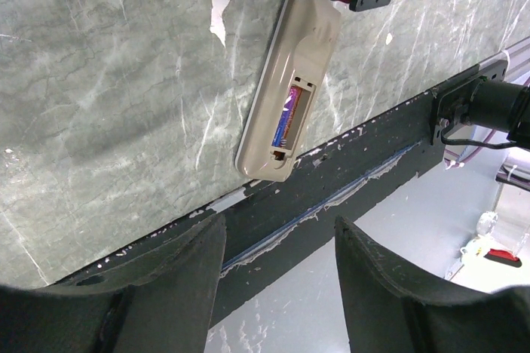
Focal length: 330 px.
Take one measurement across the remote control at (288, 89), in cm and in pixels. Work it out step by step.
Real size ~ 4.3 cm
Opposite edges: (259, 80), (314, 97)
Size in pixels = sqrt((314 - 259)**2 + (97 - 80)**2) = 58 px
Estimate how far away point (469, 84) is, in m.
0.432
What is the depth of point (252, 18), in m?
0.208
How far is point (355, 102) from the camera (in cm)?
30.7
